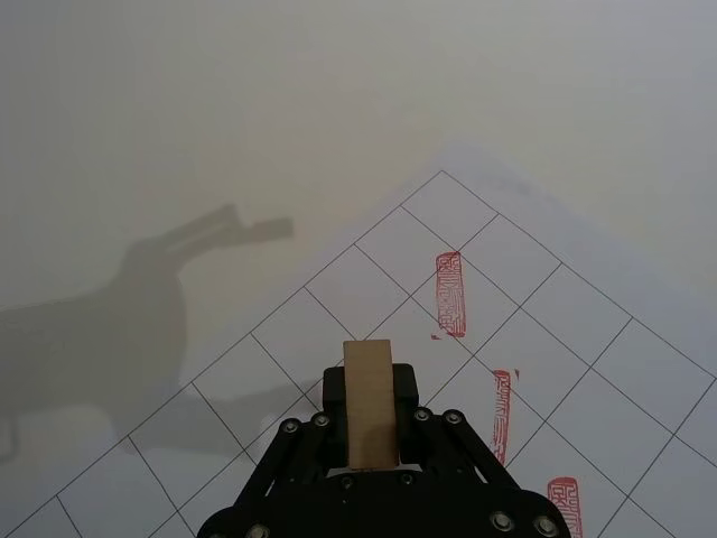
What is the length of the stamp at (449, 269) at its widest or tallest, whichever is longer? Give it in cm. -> Best guess, 3.7 cm.
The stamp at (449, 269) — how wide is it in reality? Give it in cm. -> Best guess: 1.2 cm.
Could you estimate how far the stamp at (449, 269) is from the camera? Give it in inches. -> Roughly 7.7 in from the viewpoint.
